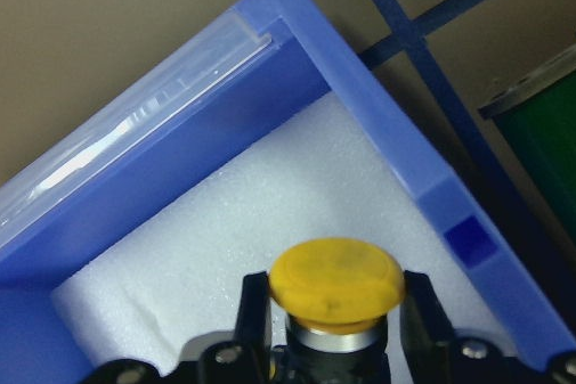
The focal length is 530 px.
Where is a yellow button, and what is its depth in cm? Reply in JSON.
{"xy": [337, 285], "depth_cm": 14.4}
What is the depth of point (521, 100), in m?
0.18
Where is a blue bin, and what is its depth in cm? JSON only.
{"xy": [207, 103], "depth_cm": 20.3}
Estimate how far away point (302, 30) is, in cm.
18.4
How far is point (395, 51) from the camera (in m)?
0.25
